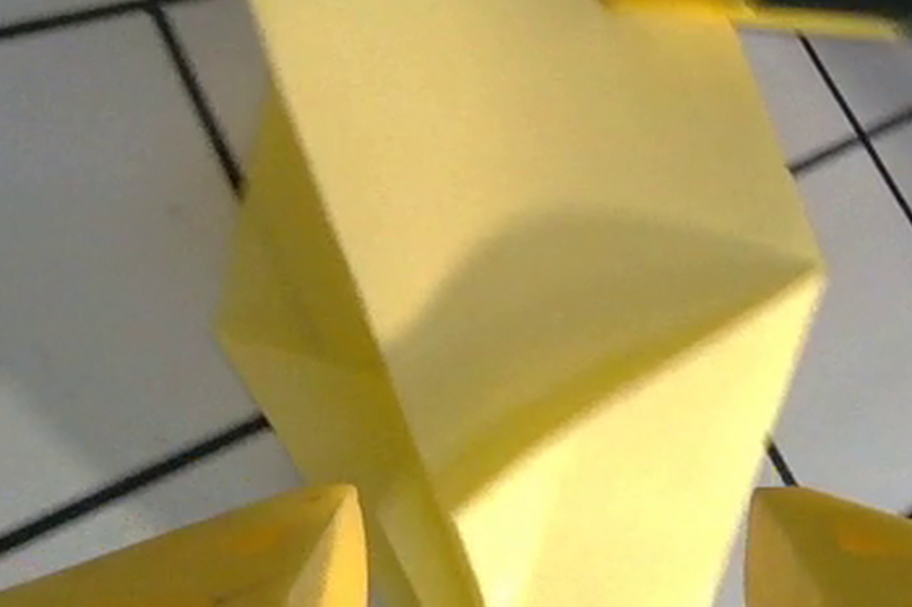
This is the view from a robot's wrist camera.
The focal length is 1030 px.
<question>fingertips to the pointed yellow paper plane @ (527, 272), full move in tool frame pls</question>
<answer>0.4 cm left; 3.8 cm down; 10.4 cm forward</answer>
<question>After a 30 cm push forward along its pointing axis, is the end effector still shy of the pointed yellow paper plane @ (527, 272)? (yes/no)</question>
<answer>No</answer>
